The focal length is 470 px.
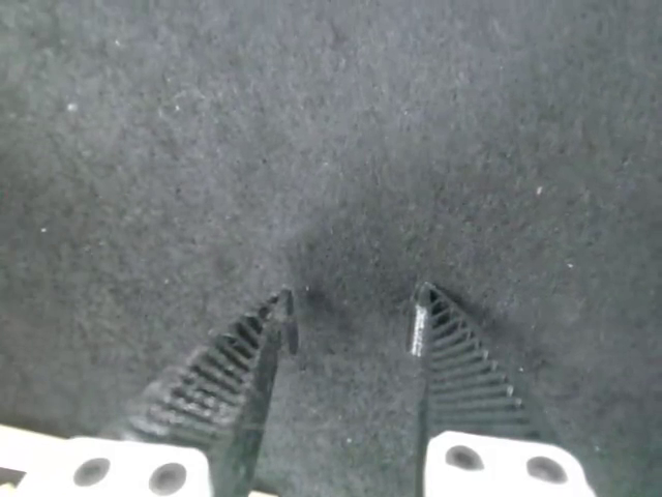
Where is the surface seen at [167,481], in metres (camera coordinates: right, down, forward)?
(-0.025, 0.038, 0.075)

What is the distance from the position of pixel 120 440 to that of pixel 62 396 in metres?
0.077

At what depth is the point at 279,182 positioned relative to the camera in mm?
122

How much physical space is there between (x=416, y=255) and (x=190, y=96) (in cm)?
7.1

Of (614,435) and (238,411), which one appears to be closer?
(238,411)

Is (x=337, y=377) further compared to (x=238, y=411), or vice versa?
(x=337, y=377)

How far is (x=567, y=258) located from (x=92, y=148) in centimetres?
12.6

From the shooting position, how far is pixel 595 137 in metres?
0.111

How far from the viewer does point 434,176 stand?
11.8 centimetres

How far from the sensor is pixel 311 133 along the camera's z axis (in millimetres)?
119

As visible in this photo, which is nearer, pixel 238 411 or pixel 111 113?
pixel 238 411

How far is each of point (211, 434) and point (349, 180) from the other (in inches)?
2.64

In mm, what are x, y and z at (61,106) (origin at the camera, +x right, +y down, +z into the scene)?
(-69, -35, 124)

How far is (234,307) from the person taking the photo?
13.0 cm

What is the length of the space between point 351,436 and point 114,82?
115mm

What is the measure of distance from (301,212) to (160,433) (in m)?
0.062

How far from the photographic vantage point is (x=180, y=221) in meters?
0.127

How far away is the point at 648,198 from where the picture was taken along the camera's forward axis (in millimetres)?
113

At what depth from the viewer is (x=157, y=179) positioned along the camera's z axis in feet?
0.411

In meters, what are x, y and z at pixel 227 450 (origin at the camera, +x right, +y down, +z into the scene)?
(-0.017, 0.036, 0.081)

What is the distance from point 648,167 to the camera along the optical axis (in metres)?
0.111
